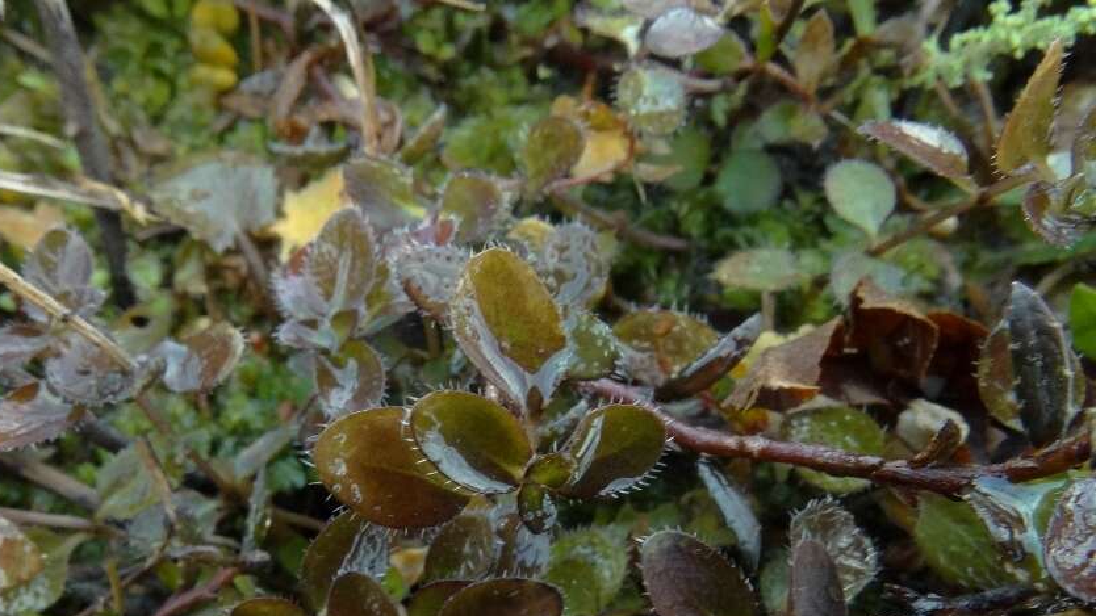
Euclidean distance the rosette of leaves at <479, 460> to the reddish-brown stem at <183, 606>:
0.04m
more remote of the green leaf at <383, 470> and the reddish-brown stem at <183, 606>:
the reddish-brown stem
